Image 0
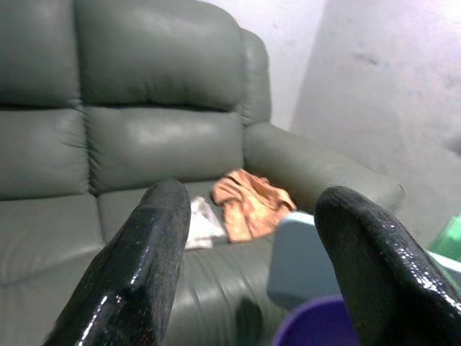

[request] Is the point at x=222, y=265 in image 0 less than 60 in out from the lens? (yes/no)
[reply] Yes
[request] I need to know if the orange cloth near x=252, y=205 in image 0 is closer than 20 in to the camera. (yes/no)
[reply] No
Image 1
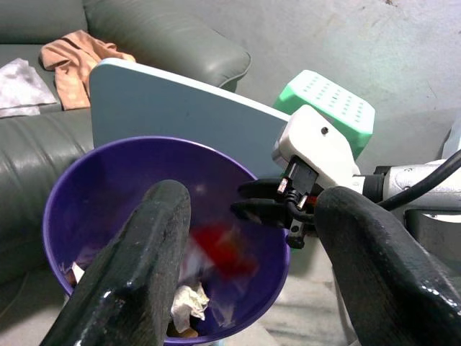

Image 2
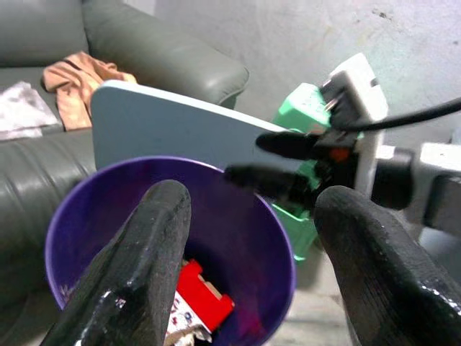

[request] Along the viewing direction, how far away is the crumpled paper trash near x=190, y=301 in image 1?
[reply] Roughly 19.8 in
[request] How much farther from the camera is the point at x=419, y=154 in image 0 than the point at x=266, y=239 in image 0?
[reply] Roughly 12.2 in
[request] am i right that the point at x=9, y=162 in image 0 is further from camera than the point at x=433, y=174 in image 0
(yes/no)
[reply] No
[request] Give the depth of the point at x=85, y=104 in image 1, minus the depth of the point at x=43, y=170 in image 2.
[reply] 6.2 in
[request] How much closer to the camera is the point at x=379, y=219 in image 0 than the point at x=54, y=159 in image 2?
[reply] 19.3 in
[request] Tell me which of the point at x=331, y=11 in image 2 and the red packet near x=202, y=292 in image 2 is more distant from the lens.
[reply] The point at x=331, y=11 in image 2
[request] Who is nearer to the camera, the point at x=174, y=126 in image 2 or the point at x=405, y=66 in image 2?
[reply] The point at x=174, y=126 in image 2
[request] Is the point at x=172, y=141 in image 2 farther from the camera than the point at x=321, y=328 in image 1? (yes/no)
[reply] No
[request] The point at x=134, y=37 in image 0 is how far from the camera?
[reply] Roughly 33.5 in
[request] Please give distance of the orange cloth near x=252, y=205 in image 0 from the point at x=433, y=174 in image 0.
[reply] Roughly 27.7 in
